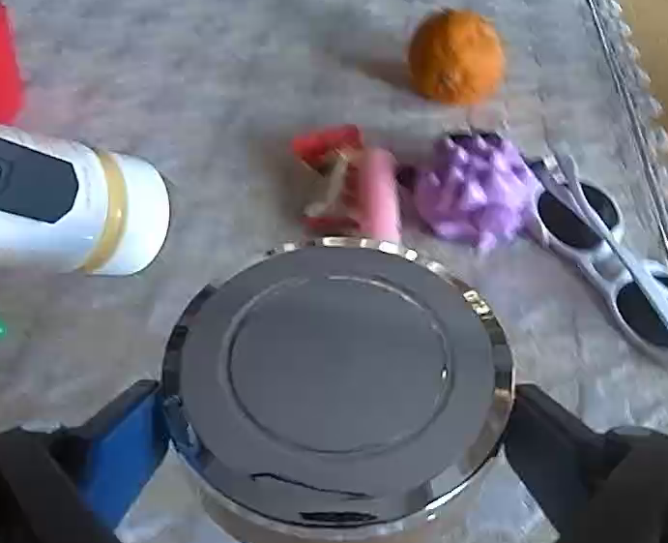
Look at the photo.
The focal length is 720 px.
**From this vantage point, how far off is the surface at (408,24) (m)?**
Approximately 0.458m.

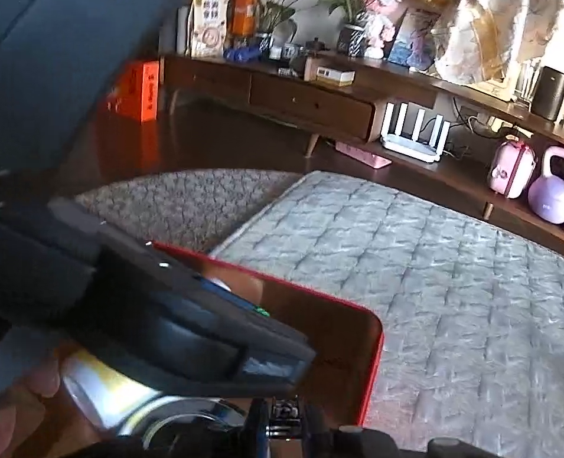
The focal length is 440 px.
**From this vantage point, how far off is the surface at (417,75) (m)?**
Approximately 1.640m.

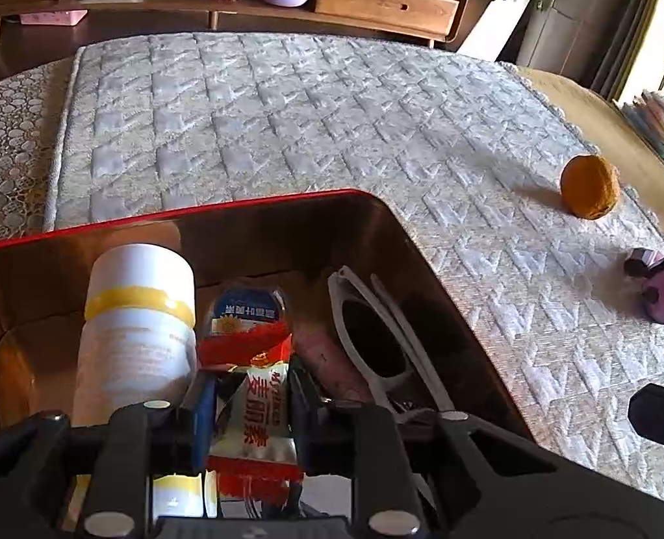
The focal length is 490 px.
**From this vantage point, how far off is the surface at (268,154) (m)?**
Approximately 0.328m.

